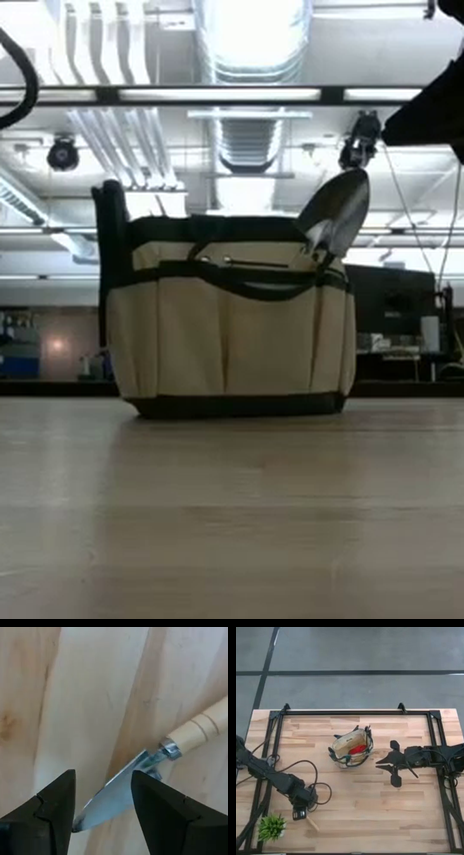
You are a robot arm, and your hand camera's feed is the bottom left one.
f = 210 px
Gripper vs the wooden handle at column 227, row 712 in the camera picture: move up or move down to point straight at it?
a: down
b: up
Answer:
b: up
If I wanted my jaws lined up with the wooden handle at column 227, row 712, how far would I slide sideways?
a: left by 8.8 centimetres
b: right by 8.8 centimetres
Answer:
b: right by 8.8 centimetres
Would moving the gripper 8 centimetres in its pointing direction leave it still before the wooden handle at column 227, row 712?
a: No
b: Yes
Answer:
a: No
